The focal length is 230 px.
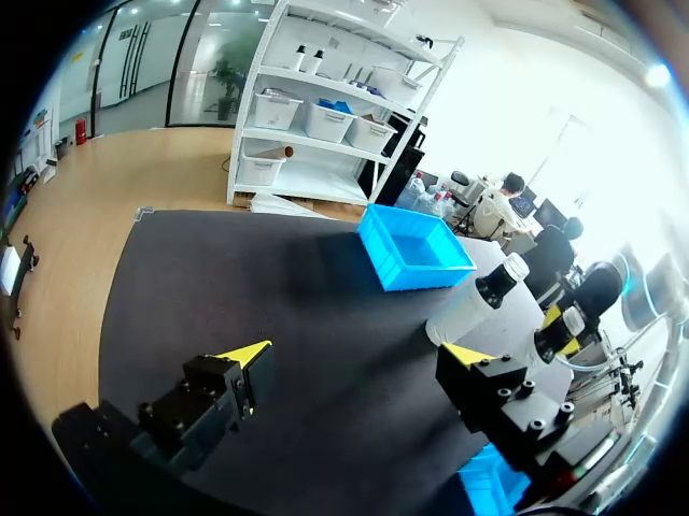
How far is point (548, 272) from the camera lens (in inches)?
51.58

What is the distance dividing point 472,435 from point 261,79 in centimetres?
204.5

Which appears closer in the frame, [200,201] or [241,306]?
[241,306]

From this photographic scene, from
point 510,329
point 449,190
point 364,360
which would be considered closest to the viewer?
point 364,360

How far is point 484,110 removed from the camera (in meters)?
1.74

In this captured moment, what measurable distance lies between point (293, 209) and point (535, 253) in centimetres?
193.9

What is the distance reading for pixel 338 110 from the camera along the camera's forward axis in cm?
124.2

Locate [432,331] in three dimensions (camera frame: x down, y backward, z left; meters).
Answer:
(0.120, -0.363, -0.134)

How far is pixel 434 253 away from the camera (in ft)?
1.82

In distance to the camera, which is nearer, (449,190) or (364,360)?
(364,360)

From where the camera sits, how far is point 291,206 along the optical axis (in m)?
1.48

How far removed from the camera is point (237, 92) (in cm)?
181.0

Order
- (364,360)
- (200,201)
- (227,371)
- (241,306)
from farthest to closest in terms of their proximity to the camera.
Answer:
(200,201) → (364,360) → (241,306) → (227,371)

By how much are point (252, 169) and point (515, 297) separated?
1.57 meters

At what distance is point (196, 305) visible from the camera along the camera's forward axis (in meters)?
0.24

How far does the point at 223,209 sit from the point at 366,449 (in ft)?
5.29

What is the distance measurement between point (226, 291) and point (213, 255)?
0.236 ft

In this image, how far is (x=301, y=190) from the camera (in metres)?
1.55

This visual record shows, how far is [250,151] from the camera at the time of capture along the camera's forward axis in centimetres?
137.6

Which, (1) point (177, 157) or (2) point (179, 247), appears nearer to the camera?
(2) point (179, 247)

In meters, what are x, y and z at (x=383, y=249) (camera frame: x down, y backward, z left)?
(-0.022, -0.397, -0.051)

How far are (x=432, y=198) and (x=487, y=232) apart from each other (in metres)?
0.66

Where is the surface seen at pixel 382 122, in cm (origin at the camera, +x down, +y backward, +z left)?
(-104.0, -143.8, -20.8)
